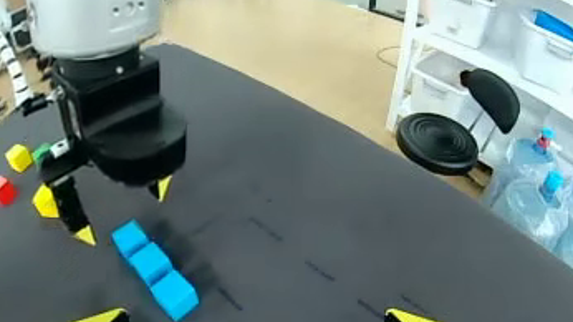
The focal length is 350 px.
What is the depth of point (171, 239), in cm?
37.1
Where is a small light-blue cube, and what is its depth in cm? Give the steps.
Location: (171, 291)
Opposite edges: (162, 279), (189, 311)
Size in pixels = √((189 - 162)² + (311 - 279)²) = 42 px
Real size ≈ 3.7 cm
Distance = focal length × real size / size in pixels = 350 × 3.7 / 42 = 30.8 cm
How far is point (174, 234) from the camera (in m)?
0.38
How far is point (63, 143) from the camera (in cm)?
25.3
